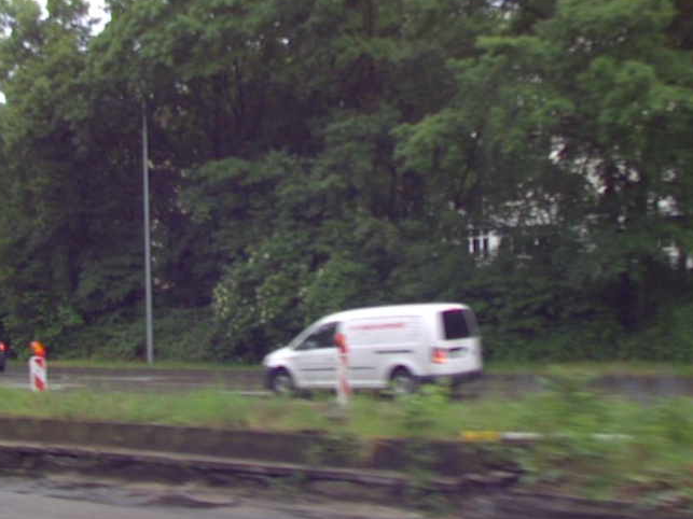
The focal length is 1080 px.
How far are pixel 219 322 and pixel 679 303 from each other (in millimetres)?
14654

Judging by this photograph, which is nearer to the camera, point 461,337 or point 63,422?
point 63,422

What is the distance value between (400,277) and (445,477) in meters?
24.5

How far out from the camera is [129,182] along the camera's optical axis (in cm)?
4538

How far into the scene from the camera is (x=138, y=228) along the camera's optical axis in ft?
151

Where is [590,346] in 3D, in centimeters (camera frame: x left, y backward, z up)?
(-664, -3066, -237)

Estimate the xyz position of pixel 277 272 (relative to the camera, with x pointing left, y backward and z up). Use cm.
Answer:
(238, -3596, -43)

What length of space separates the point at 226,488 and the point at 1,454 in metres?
3.70

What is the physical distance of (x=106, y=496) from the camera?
36.1 feet

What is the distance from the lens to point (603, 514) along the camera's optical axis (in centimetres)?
859

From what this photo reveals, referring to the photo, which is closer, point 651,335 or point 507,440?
point 507,440

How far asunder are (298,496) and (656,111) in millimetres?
16931

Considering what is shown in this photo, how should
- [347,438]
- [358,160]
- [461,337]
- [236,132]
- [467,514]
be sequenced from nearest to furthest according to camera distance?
[467,514]
[347,438]
[461,337]
[358,160]
[236,132]

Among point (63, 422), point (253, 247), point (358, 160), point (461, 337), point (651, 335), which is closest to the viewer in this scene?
point (63, 422)

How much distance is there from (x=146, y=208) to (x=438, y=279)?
13.3 m

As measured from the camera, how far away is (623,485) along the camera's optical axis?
873 centimetres

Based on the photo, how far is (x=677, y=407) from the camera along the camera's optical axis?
32.1ft

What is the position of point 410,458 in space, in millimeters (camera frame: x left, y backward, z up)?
(-575, -10015, -1797)

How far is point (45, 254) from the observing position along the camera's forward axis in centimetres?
4512

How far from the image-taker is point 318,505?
990 cm

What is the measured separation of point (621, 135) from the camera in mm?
25785

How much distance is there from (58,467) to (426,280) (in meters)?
22.5

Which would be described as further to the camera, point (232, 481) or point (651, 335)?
point (651, 335)
